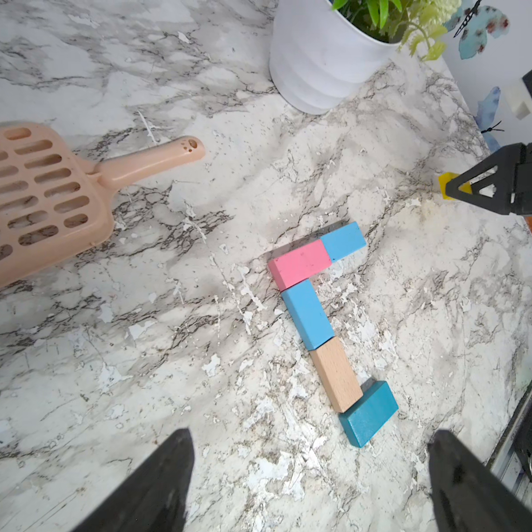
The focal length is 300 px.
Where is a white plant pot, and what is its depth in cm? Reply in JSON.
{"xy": [324, 58], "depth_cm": 28.8}
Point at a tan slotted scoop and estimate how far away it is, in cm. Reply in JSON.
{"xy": [1, 202], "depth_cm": 18.7}
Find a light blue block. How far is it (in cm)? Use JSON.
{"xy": [345, 239], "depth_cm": 32.7}
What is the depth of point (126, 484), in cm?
6.9
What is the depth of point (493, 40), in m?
0.591
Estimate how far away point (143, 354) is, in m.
0.223
